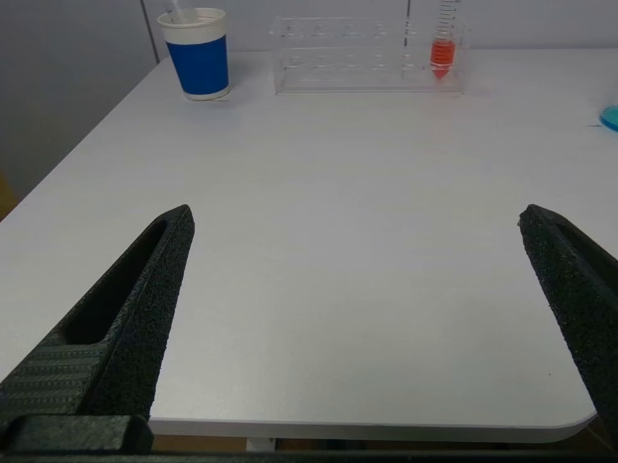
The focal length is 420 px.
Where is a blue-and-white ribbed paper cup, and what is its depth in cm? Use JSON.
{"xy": [195, 39], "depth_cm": 47.4}
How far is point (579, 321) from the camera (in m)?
0.091
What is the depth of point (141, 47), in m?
0.707
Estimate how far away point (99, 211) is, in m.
0.353
